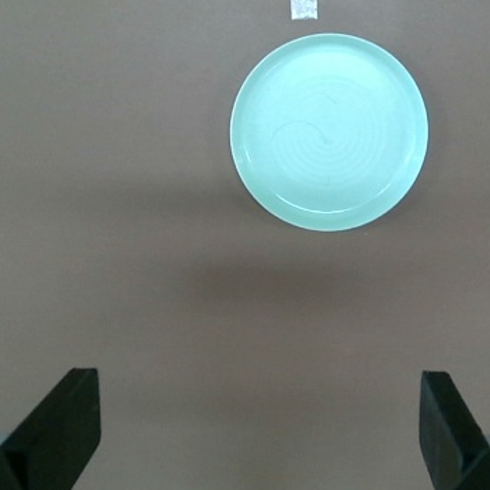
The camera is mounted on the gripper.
(1) what sideways move puts the gripper in line with the green plate located at (327, 131)? Measure in cm. Format: JSON Use signs: + is right.
Solution: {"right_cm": 3.9}
(2) Would the hand remain short of the green plate located at (327, 131) following a 20 centimetres forward move along its axis? Format: JSON
Solution: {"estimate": true}
